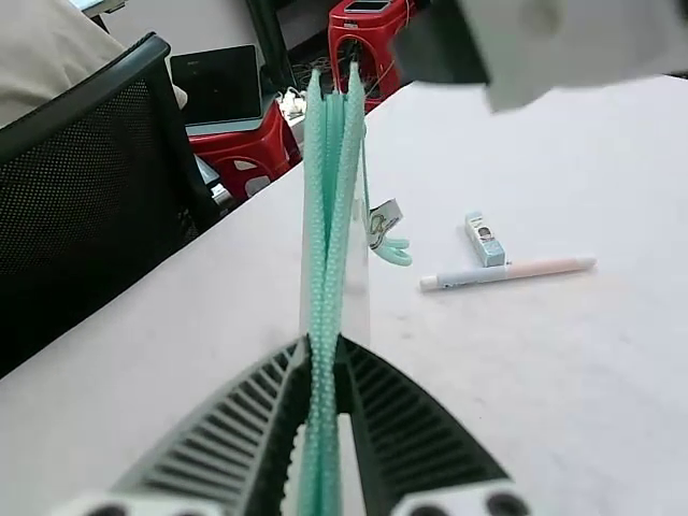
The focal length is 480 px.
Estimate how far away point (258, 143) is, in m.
1.35
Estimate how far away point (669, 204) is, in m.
0.44
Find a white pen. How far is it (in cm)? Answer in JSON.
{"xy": [486, 274], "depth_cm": 41.4}
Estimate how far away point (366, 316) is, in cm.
41.2
